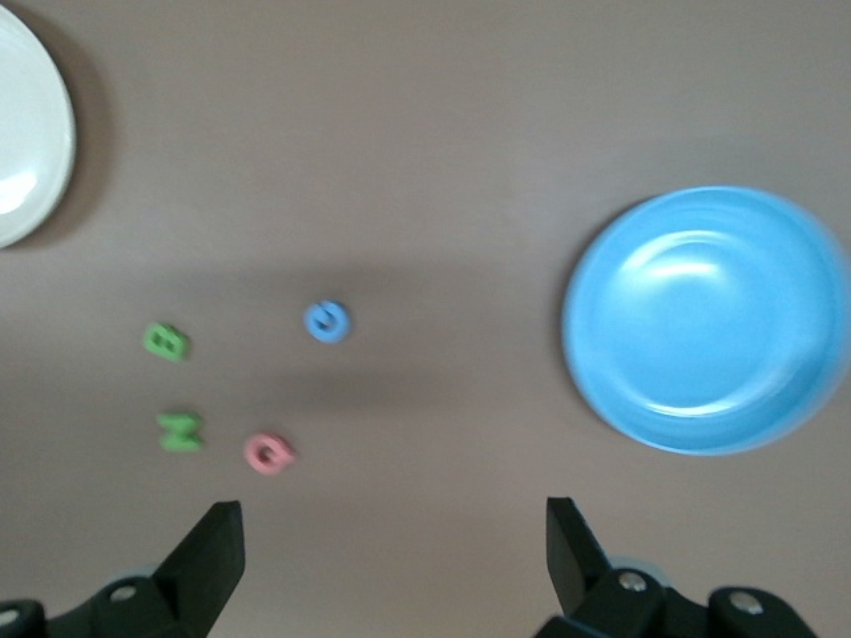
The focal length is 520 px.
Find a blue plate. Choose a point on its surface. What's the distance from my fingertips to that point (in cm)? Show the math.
Where the fingertips would meet: pixel (394, 508), depth ~ 16.4 cm
Blue plate: pixel (705, 319), depth ~ 38.9 cm
Ahead = object depth - fingertip depth = 38.9 - 16.4 = 22.5 cm
Right of the fingertips ~ 22.1 cm
Down from the fingertips ~ -6.1 cm
Total distance = sqrt(ahead**2 + right**2 + down**2) = sqrt(22.5**2 + 22.1**2 + (-6.1)**2) = 32.1 cm
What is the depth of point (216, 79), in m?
0.40
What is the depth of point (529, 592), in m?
0.43
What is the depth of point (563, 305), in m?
0.40
